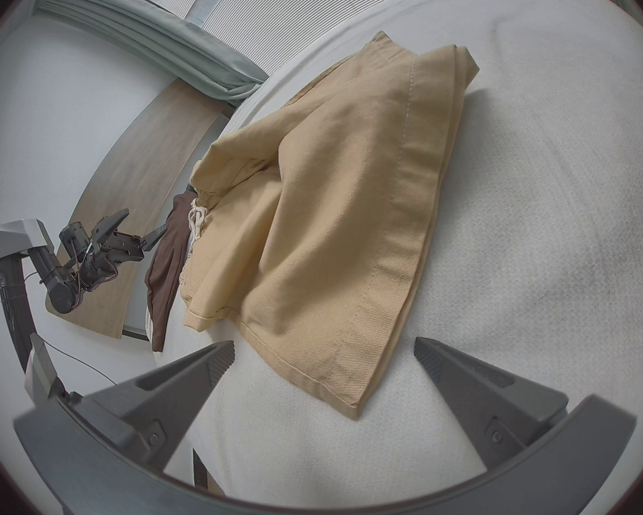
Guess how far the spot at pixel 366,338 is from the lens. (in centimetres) 8.9 centimetres.
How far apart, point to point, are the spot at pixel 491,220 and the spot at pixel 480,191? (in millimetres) 16 millimetres.
